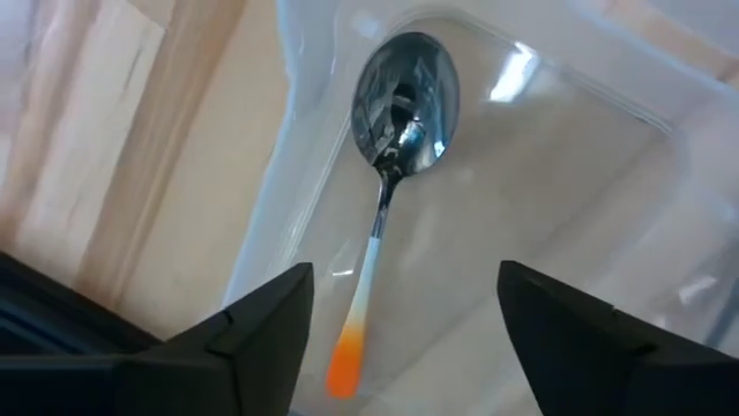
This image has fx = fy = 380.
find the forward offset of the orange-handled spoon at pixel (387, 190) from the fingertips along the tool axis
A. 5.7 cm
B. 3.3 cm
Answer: B
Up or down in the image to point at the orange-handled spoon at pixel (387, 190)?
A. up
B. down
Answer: A
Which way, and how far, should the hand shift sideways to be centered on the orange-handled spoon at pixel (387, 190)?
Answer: left: 0.5 cm
